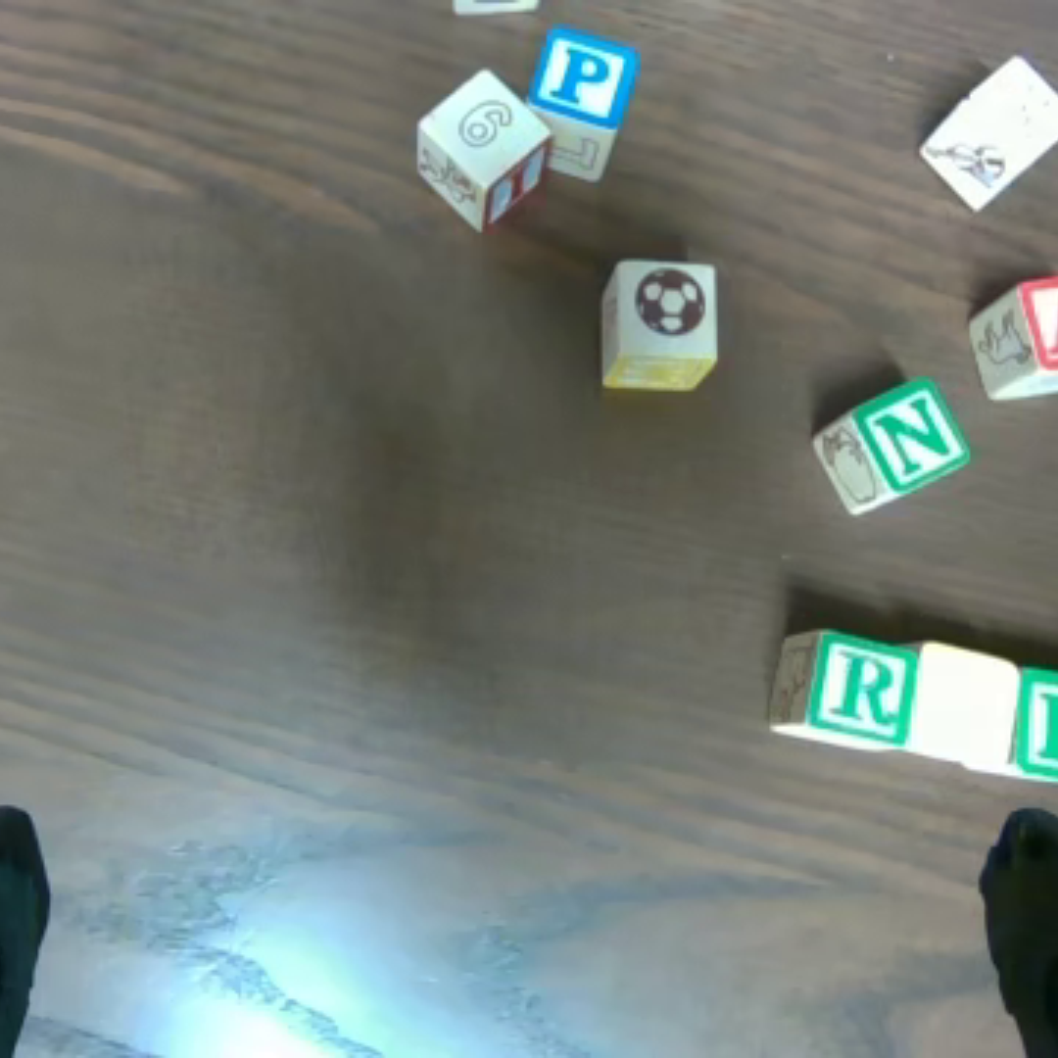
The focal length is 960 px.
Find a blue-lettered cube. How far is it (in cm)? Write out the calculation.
Location: (589, 69)
Edges: (530, 88), (622, 119)
Size in pixels = √((622 − 530)² + (119 − 88)²) = 97 px
Physical size ≈ 3.0 cm
Distance from the camera = focal length × physical size / size in pixels = 960 × 3.0 / 97 = 29.7 cm
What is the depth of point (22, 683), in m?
0.28
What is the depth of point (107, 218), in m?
0.30
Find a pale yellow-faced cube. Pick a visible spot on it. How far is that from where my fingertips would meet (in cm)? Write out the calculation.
Where the fingertips would meet: at (496, 868), depth ≈ 9.5 cm
Pale yellow-faced cube: at (659, 292), depth ≈ 28.3 cm
Forward = object depth − fingertip depth = 28.3 − 9.5 = 18.8 cm
Right of the fingertips ≈ 4.6 cm
Down from the fingertips ≈ -10.4 cm
Total distance = √(forward² + right² + down²) = √(18.8² + 4.6² + (-10.4)²) = 22.0 cm
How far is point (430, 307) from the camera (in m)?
0.31
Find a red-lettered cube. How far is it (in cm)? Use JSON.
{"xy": [1044, 336], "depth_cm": 29.2}
